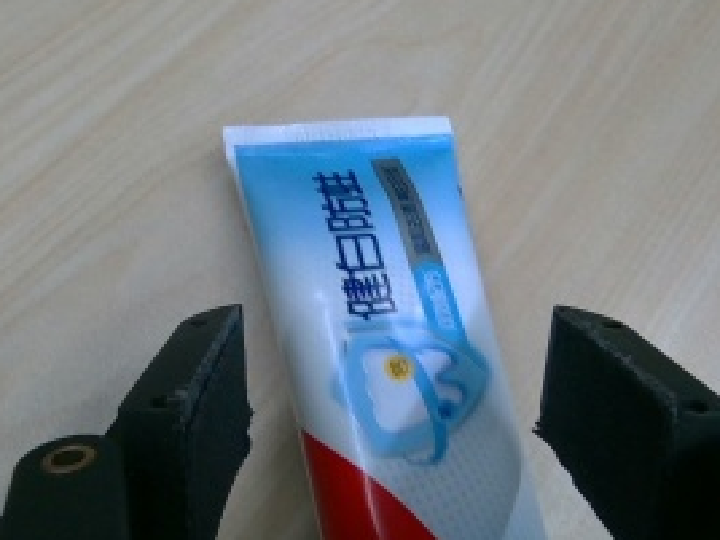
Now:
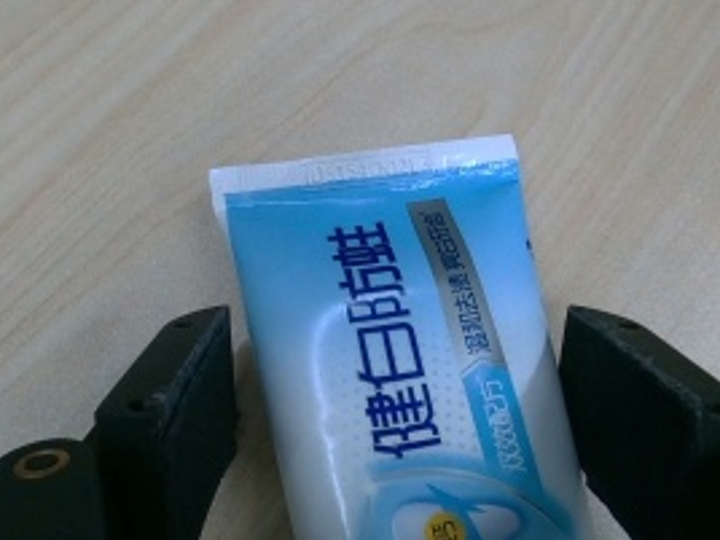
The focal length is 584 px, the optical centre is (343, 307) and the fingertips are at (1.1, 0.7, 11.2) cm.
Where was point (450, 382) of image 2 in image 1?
[403, 273]
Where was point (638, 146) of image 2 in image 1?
[532, 129]
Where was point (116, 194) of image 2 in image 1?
[134, 153]
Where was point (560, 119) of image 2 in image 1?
[474, 109]
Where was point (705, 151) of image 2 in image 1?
[580, 135]
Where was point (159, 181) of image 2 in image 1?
[169, 144]
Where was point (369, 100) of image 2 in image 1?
[333, 90]
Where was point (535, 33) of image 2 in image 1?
[456, 48]
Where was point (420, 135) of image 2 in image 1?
[377, 114]
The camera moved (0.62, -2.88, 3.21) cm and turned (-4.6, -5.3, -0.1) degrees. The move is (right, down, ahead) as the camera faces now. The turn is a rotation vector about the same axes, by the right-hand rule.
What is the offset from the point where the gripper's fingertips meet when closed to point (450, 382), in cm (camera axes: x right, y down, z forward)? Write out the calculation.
Match in image 1: (403, 273)
Lens distortion: small
Without the rotation = (403, 273) rotated by (4.6, 5.3, 0.1) degrees = (459, 225)
Parallax in y = 225 − 382 = -157 px
Pixels from centre = 225 − 307 = -82 px
Depth = (focal length × move down − pixels from centre × move ahead) ÷ parallax = (584 × (-2.88) − (-82) × 3.21) ÷ (-157) = (-1681.92 − (-263.22)) ÷ (-157) = -1418.7 ÷ (-157) = 9.0 cm
Right of the camera = (x − centre x) × depth ÷ focal length = (450 − 343) × 9.0 ÷ 584 = 1.6 cm
Down from the camera = (y − centre y) × depth ÷ focal length = (382 − 307) × 9.0 ÷ 584 = 1.2 cm
Offset = (right, down, depth) − fingertips = (1.6, 1.2, 9.0) − (1.1, 0.7, 11.2) = (0.5, 0.5, -2.2) cm
Between the fingers? yes
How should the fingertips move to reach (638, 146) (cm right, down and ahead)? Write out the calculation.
Match in image 1: (532, 129)
Lens distortion: small
Without the rotation = (532, 129) rotated by (4.6, 5.3, 0.1) degrees = (601, 69)
Parallax in y = 69 − 146 = -77 px
Pixels from centre = 69 − 307 = -238 px
Depth = (focal length × move down − pixels from centre × move ahead) ÷ parallax = (584 × (-2.88) − (-238) × 3.21) ÷ (-77) = (-1681.92 − (-763.98)) ÷ (-77) = -917.94 ÷ (-77) = 11.9 cm
Right of the camera = (x − centre x) × depth ÷ focal length = (638 − 343) × 11.9 ÷ 584 = 6.0 cm
Down from the camera = (y − centre y) × depth ÷ focal length = (146 − 307) × 11.9 ÷ 584 = -3.3 cm
Offset = (right, down, depth) − fingertips = (6.0, -3.3, 11.9) − (1.1, 0.7, 11.2) = (4.9, -4.0, 0.7) cm
Between the fingers? no
